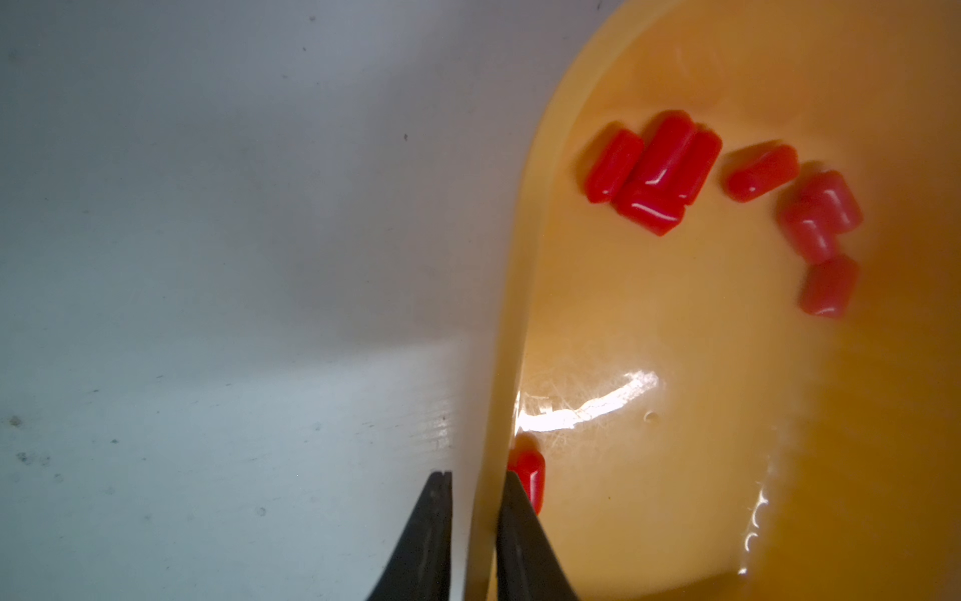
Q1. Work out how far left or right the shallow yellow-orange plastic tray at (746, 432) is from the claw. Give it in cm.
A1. 12.1 right

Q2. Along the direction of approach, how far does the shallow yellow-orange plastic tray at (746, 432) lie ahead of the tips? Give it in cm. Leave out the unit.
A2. 4.5

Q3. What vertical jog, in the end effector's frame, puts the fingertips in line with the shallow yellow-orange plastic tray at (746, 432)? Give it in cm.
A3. 3.0 down

